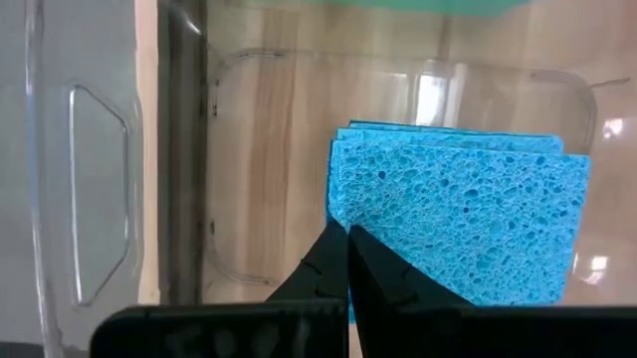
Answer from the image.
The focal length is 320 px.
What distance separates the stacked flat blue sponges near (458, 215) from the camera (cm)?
About 11.4cm
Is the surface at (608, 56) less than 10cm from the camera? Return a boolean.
False
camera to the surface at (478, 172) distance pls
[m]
About 0.113m
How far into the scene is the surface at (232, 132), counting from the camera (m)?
About 0.209m
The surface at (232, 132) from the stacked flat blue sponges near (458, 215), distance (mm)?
About 149mm
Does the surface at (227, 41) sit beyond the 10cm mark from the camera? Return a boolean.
True
